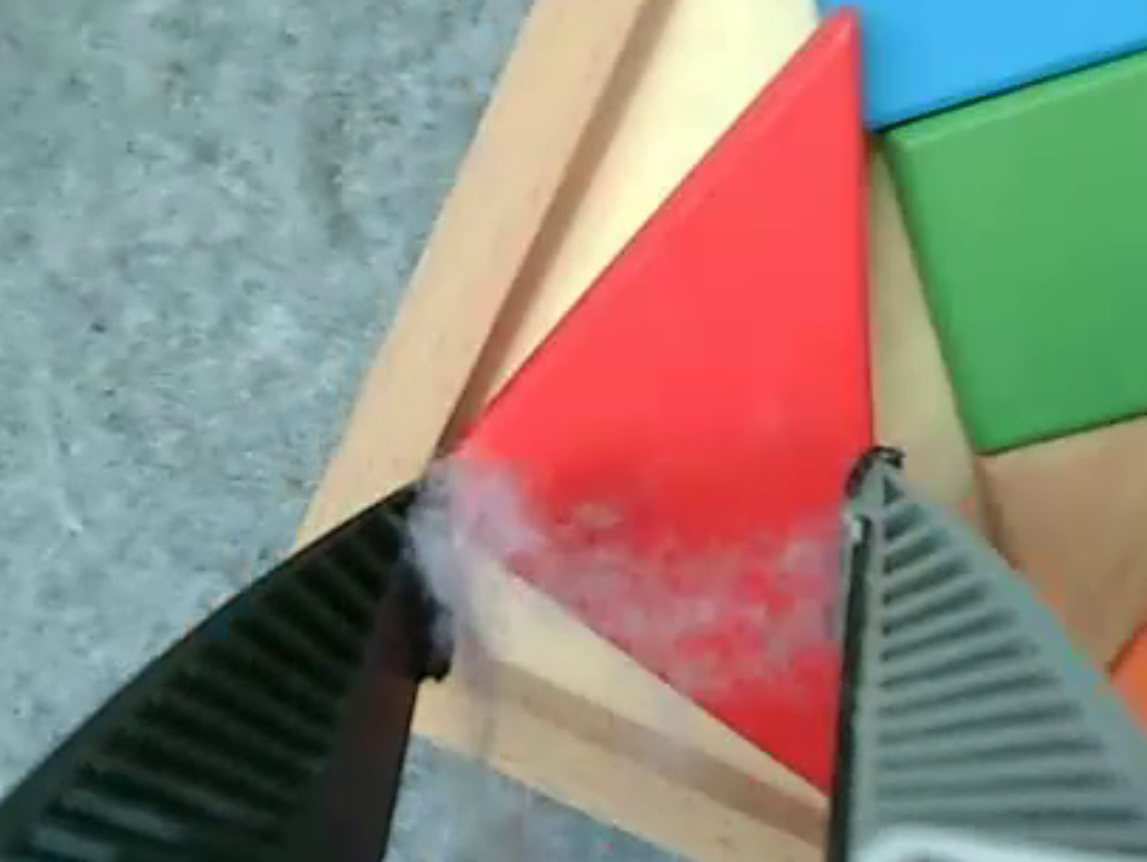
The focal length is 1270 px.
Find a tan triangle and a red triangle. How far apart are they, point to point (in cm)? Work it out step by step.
Tan triangle: at (1103, 512), depth ~ 13.0 cm
Red triangle: at (682, 433), depth ~ 11.9 cm
Difference in the image plane ~ 4.5 cm
Depth difference = 13.0 - 11.9 = 1.1 cm
Distance = sqrt(difference in the image plane**2 + depth difference**2) = sqrt(4.5**2 + 1.1**2) = 4.6 cm
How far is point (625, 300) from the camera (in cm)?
11.7
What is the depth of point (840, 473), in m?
0.119
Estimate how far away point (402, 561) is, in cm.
11.6
